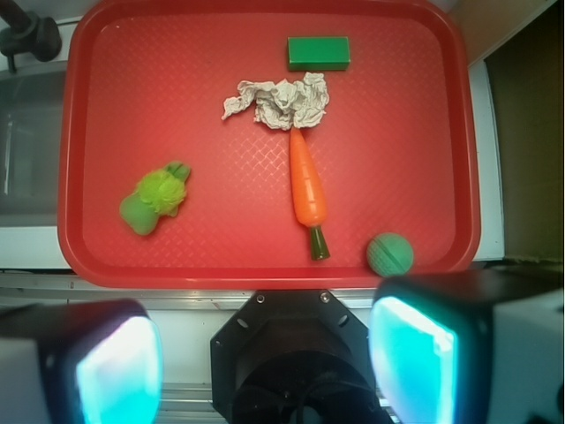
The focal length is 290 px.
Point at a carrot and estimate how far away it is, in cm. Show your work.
Pixel: (308, 185)
Endpoints: (292, 196), (323, 191)
Span in the image = sqrt((323 - 292)**2 + (196 - 191)**2) = 31 px
Real span ~ 2.8 cm
Distance from the camera = focal length * real span / span in the image = 290 * 2.8 / 31 = 26.2 cm
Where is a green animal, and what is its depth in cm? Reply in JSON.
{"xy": [156, 198], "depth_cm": 24.8}
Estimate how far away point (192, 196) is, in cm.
28.0
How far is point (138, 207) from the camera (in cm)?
24.8
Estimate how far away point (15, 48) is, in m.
0.26
